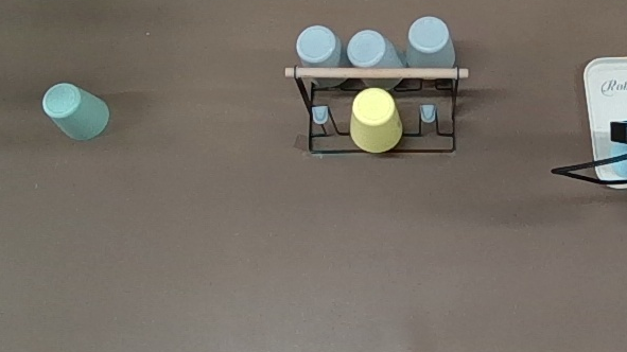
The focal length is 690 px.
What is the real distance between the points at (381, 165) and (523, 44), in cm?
31.9
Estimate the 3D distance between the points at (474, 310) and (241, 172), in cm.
42.2
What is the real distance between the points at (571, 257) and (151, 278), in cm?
63.6
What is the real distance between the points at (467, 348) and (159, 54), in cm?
68.9
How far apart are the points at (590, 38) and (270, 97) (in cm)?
54.7
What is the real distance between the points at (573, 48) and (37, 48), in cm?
90.4
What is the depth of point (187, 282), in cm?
104.2
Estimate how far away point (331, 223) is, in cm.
107.0
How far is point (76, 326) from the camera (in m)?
1.021
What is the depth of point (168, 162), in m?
1.102
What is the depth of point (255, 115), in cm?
112.9
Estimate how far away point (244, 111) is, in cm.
112.9
